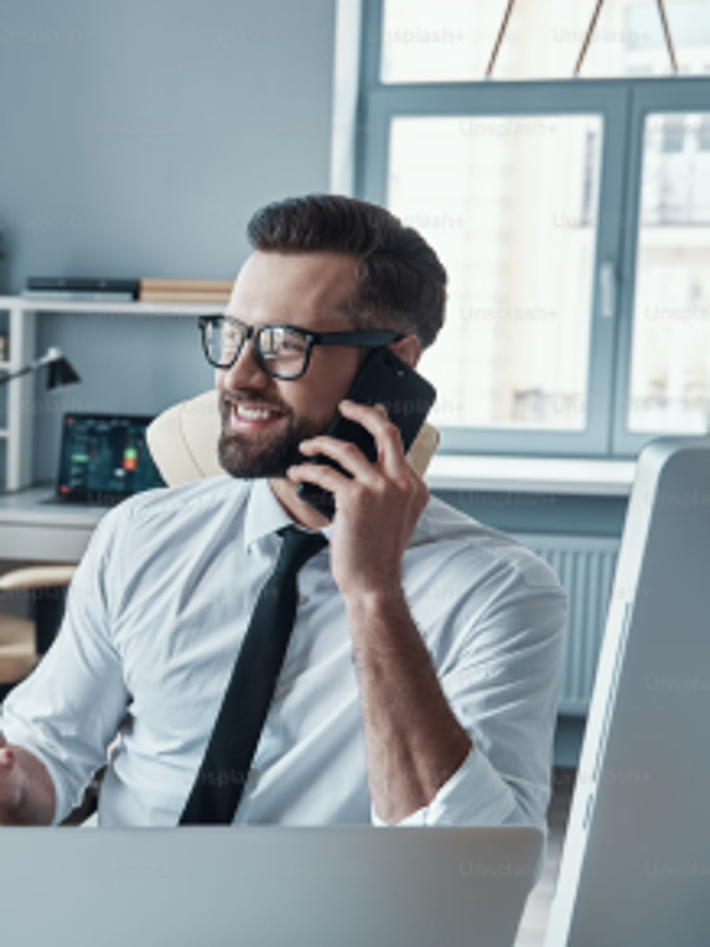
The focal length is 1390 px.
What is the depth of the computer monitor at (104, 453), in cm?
389.5
